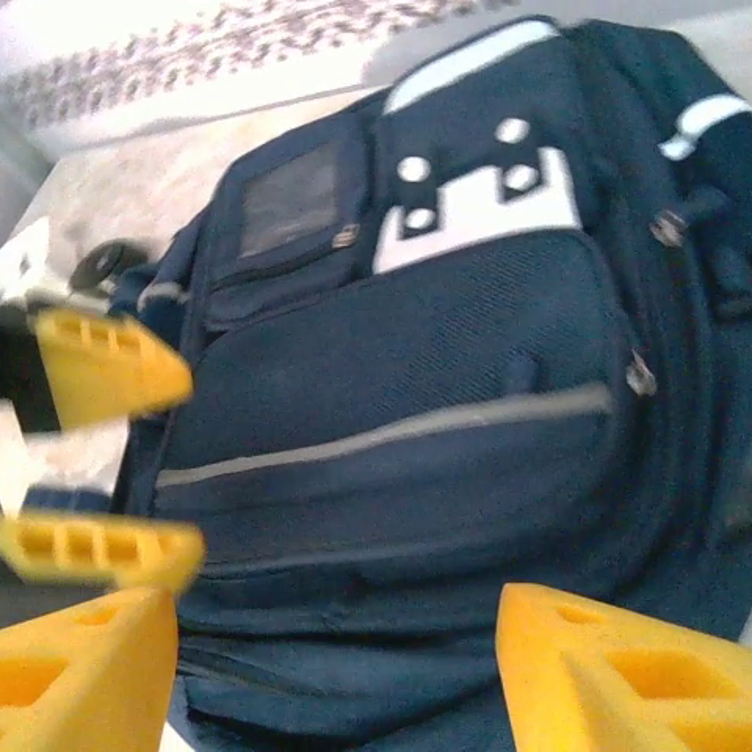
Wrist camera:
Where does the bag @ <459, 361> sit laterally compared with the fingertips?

5.6 centimetres right

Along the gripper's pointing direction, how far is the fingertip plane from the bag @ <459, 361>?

18.1 centimetres

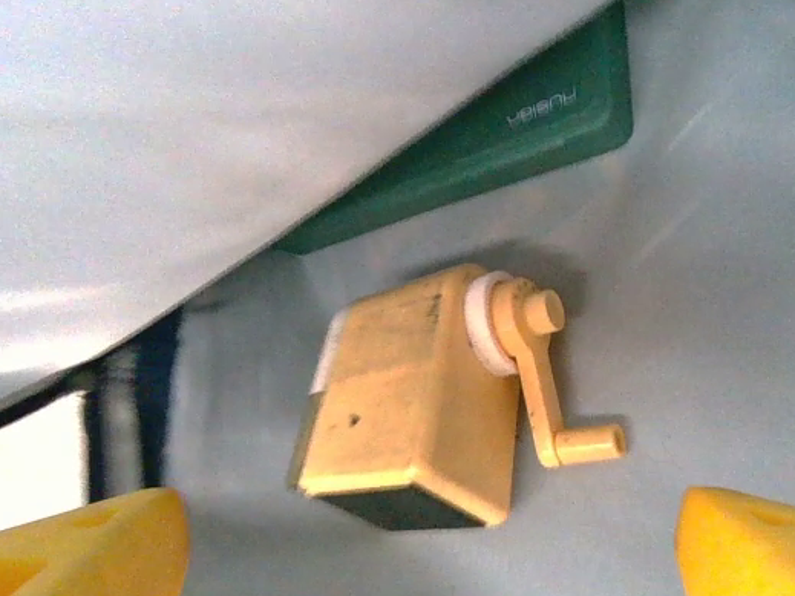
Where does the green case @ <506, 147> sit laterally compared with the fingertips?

2.7 centimetres right

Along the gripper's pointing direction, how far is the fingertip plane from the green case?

14.7 centimetres

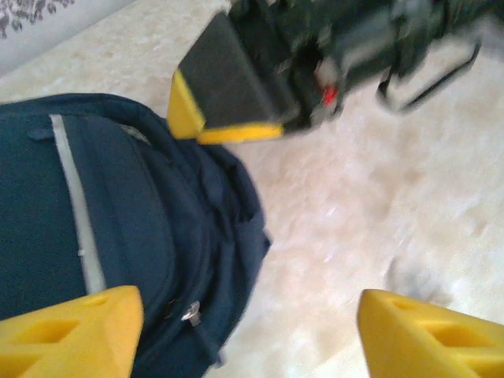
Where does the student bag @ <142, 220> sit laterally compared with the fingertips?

7.4 centimetres left

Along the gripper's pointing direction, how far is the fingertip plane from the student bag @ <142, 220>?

11.4 centimetres

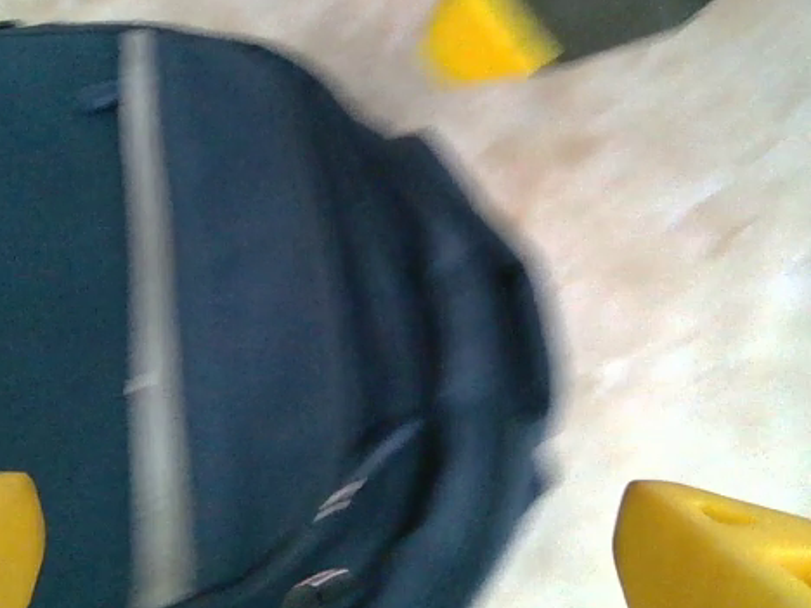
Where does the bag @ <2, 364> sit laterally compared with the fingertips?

9.6 centimetres left

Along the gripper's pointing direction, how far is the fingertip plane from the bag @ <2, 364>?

9.7 centimetres

